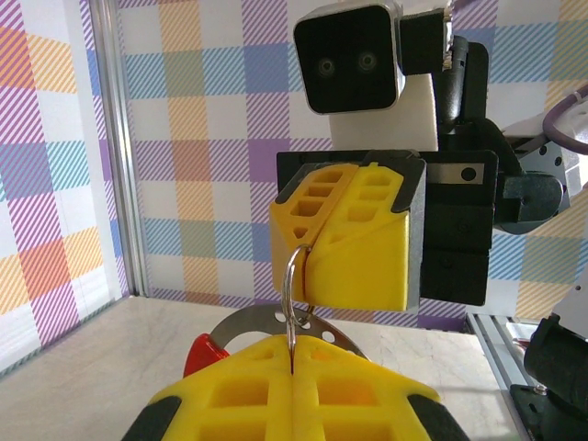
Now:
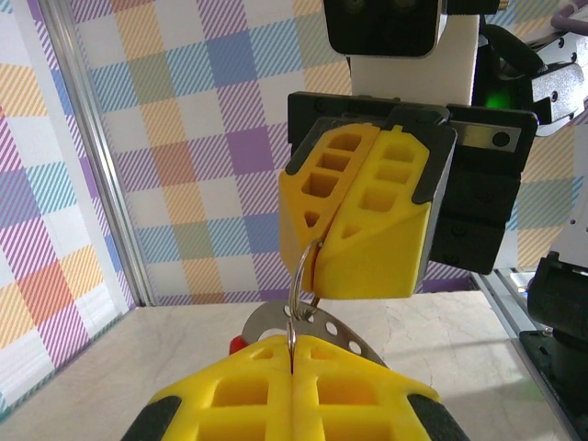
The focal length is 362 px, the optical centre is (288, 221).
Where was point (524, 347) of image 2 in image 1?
[513, 401]
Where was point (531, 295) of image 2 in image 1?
[528, 352]
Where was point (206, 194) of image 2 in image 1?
[218, 195]
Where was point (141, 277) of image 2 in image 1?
[139, 266]
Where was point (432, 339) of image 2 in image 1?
[422, 377]
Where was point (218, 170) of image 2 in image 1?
[234, 173]
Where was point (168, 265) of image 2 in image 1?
[168, 258]
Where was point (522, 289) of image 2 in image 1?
[517, 341]
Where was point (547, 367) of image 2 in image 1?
[535, 425]
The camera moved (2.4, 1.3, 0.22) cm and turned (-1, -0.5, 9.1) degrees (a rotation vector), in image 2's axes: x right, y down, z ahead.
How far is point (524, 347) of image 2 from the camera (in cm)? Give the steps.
Same point in image 1: (513, 401)
Lens distortion: small
Corrected for the turn = (513, 401) rotated by (1, 0.5, -9.1) degrees = (541, 356)
Disparity in x = 541 - 524 = 17 px
Pixels from centre = 541 - 288 = 253 px
Depth = (focal length * move right - pixels from centre * move ahead) / disparity = (362 * 2.4 - 253 * 0.22) / 17 = (868.8 - 55.66) / 17 = 813.14 / 17 = 47.8 cm
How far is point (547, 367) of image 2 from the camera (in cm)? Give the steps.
Same point in image 1: (535, 425)
Lens distortion: small
Corrected for the turn = (535, 425) rotated by (1, 0.5, -9.1) degrees = (566, 376)
Disparity in x = 566 - 547 = 19 px
Pixels from centre = 566 - 288 = 278 px
Depth = (focal length * move right - pixels from centre * move ahead) / disparity = (362 * 2.4 - 278 * 0.22) / 19 = (868.8 - 61.16) / 19 = 807.64 / 19 = 42.5 cm
